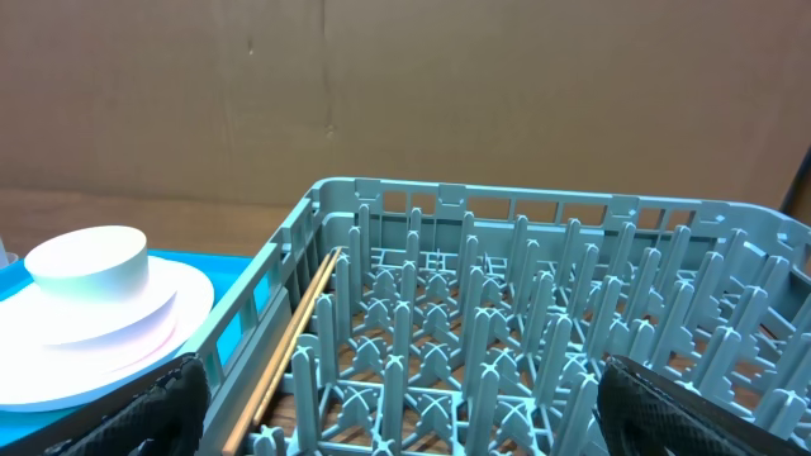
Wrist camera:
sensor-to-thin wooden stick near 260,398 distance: 27.6 centimetres
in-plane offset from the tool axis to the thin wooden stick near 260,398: 9.6 centimetres to the left, 15.0 centimetres down
